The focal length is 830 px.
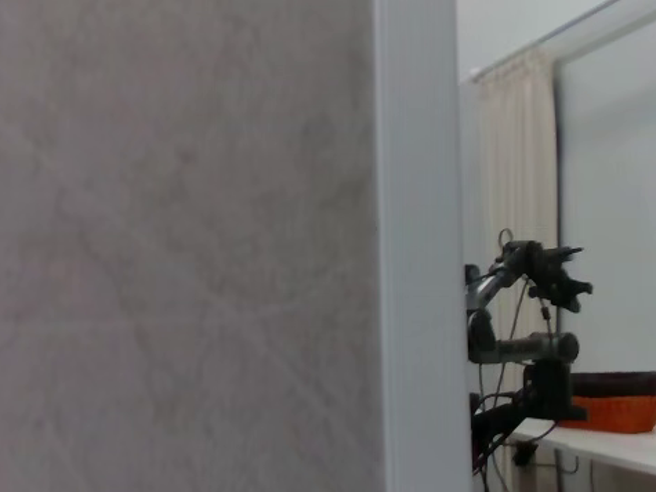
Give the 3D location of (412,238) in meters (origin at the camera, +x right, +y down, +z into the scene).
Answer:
(0.056, -0.005, 0.560)

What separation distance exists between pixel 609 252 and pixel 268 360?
2.415m

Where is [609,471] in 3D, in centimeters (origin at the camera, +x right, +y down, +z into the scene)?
(89.1, 71.7, 272.1)

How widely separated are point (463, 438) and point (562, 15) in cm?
265.8

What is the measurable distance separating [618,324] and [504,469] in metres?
0.594

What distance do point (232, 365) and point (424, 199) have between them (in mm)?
169

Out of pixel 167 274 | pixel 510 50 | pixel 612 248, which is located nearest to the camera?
pixel 167 274

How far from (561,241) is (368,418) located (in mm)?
2524

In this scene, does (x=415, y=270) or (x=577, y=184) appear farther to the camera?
(x=577, y=184)

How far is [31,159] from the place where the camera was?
50.0 cm

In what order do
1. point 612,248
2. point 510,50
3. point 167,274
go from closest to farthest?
point 167,274
point 612,248
point 510,50

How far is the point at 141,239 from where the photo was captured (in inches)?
20.25

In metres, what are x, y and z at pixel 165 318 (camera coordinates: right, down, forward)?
(-0.101, 0.045, 0.514)

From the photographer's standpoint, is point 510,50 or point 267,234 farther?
point 510,50

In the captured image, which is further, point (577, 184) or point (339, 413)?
point (577, 184)

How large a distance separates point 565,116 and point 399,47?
254.8 cm

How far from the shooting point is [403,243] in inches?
21.98

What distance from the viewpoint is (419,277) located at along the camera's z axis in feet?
1.835

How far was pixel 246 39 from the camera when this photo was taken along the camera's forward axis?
0.548m

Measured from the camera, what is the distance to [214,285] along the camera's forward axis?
52.5 cm

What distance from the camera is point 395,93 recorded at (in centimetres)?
56.6

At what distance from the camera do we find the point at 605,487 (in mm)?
2735

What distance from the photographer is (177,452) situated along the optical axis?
50.9 cm
